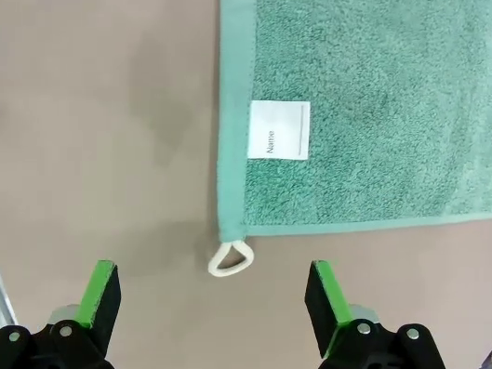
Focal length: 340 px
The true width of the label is 3.3cm.
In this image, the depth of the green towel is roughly 16.8cm.
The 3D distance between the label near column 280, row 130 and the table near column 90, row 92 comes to 10.3cm.
